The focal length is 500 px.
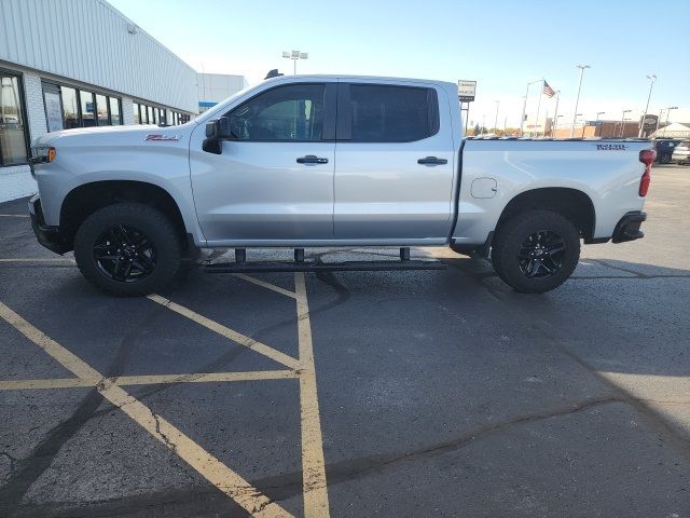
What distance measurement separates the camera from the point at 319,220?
4898 mm

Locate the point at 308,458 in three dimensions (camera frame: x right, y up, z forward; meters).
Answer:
(-0.19, -1.06, 2.65)

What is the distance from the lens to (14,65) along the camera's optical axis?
34.8 ft

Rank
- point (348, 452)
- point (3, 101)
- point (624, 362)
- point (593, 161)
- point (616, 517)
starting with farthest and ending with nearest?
point (3, 101) > point (593, 161) > point (624, 362) > point (348, 452) > point (616, 517)

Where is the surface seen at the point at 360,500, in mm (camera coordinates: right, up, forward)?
(74, -1147, 2357)

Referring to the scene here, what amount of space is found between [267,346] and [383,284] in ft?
7.01

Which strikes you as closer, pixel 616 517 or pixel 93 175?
pixel 616 517

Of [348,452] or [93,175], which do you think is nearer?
[348,452]

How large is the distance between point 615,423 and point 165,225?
405cm

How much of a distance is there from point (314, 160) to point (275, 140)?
42 cm

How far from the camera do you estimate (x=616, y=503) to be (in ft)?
7.78

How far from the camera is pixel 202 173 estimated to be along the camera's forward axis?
15.3 ft

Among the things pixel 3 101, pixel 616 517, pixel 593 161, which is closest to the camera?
pixel 616 517

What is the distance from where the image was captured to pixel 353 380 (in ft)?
11.5

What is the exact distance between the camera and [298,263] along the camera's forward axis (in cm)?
502

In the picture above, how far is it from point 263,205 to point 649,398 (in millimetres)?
3515

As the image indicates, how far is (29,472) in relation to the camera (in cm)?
248

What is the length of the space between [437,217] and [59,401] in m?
3.60

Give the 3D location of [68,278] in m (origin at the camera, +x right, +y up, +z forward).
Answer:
(-3.15, -0.23, 5.64)

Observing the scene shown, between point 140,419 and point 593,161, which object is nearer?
point 140,419

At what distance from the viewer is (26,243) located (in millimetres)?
7309

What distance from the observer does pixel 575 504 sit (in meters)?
2.36

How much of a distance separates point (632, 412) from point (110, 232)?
4.61 m
